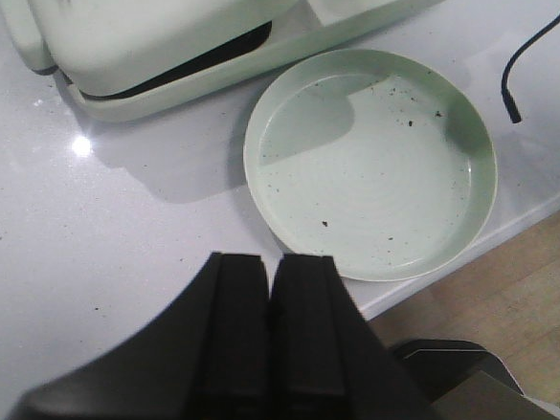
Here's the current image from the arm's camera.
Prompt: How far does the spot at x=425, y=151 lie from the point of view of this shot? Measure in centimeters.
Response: Roughly 37.3 cm.

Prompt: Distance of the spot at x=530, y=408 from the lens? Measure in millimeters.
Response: Approximately 728 mm.

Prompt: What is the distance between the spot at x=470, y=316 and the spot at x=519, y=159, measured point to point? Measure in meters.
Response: They're about 0.816 m apart.

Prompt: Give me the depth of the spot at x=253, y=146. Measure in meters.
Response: Roughly 0.357 m.

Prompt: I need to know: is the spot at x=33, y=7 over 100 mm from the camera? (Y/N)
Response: Y

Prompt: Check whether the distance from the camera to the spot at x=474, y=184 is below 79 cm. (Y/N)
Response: Y

